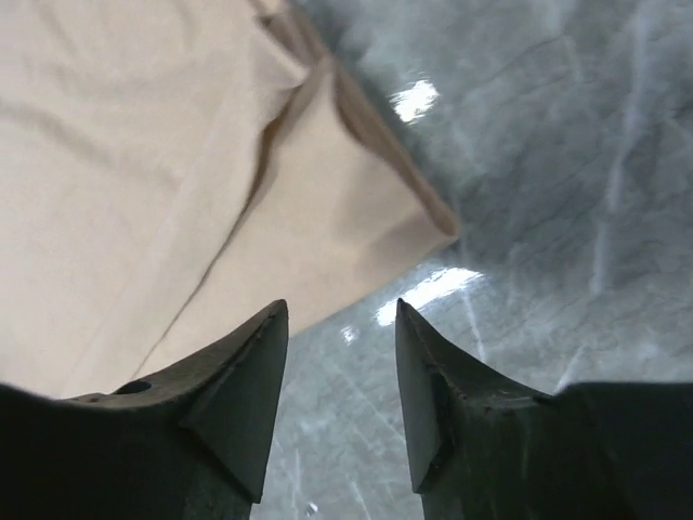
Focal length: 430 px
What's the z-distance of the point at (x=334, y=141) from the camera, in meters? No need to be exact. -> 0.16 meters
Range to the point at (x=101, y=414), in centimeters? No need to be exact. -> 4 centimeters
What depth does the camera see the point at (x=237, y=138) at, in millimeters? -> 181 millimeters
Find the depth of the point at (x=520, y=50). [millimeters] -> 121 millimeters
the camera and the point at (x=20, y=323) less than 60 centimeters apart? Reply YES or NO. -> YES
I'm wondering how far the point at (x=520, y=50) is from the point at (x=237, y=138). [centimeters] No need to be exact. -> 11 centimeters
